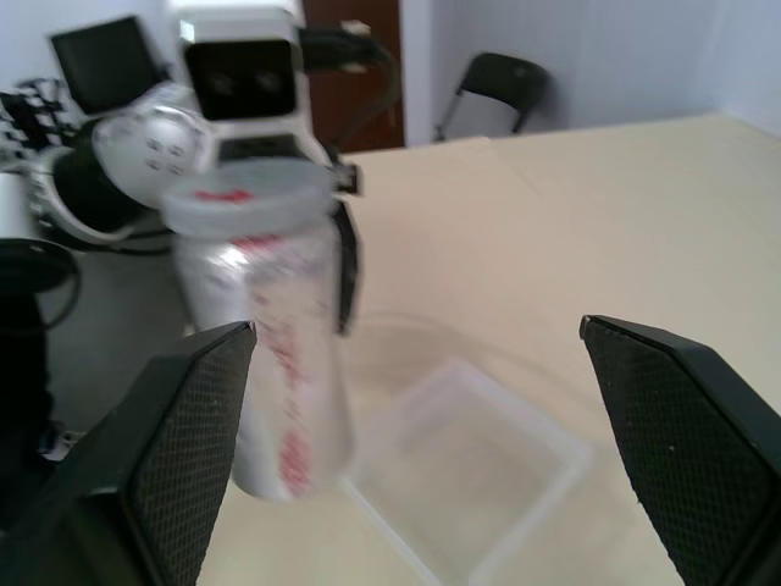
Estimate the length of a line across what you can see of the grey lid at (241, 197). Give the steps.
Real size: about 4.9 cm
Edge pixels: (161, 205), (332, 190)
Size in pixels = sqrt((332 - 161)^2 + (205 - 190)^2) = 172 px
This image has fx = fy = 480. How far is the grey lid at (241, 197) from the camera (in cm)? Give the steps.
Distance = focal length * real size / size in pixels = 480 * 4.9 / 172 = 13.7 cm
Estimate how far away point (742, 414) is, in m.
0.062
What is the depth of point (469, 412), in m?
0.321
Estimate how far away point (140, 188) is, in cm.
27.8
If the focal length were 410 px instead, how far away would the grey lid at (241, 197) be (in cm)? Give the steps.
Distance = focal length * real size / size in pixels = 410 * 4.9 / 172 = 11.7 cm
